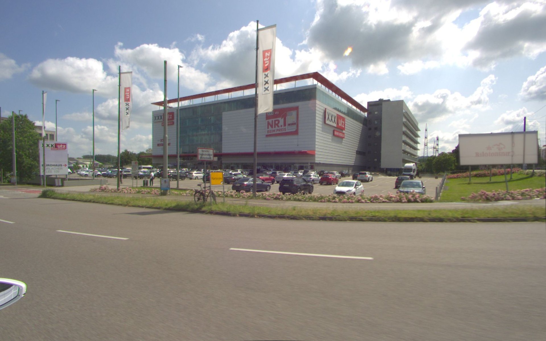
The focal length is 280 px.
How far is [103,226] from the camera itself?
8471mm

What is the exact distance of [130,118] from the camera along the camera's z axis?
2565cm

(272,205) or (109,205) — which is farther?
(109,205)

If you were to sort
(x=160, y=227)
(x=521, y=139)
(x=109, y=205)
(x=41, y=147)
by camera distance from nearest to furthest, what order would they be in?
(x=160, y=227) < (x=109, y=205) < (x=41, y=147) < (x=521, y=139)

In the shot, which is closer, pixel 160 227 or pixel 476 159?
pixel 160 227

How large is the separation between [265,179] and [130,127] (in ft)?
60.2

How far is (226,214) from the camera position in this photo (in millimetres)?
11691

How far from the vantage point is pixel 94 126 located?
41.9 metres

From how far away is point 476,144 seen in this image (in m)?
42.8

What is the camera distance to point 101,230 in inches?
308

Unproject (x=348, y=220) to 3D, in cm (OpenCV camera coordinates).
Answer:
(256, 147, 945)

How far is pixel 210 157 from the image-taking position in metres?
14.1

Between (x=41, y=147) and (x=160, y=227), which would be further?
(x=41, y=147)

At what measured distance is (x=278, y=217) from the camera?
420 inches

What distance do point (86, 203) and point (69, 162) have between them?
27.3 m

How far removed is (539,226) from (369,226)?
4599 mm

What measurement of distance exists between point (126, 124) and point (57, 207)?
14.0 metres

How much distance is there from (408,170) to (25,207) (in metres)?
64.2

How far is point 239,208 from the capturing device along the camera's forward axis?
11.9m

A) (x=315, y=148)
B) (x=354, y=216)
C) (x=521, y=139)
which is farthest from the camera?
(x=315, y=148)

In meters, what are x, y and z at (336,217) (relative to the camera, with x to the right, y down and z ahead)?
(2.26, 1.44, 10.03)

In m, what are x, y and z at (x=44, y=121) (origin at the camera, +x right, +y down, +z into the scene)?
(-27.31, -6.17, 33.28)

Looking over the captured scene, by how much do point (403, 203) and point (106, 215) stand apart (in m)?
13.0
